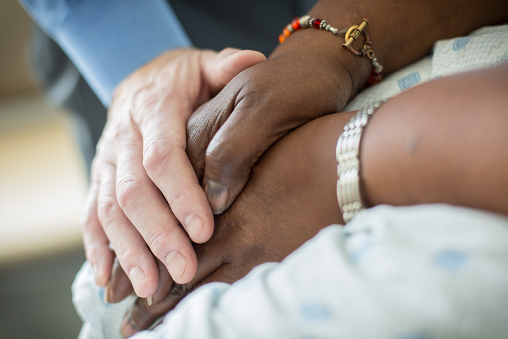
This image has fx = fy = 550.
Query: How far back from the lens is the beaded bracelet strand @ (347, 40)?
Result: 29.7 cm
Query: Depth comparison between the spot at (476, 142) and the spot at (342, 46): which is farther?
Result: the spot at (342, 46)
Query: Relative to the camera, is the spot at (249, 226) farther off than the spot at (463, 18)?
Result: no
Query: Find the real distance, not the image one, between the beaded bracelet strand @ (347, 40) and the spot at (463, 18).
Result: 7.6 cm
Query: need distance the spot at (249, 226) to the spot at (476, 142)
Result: 11.3 cm
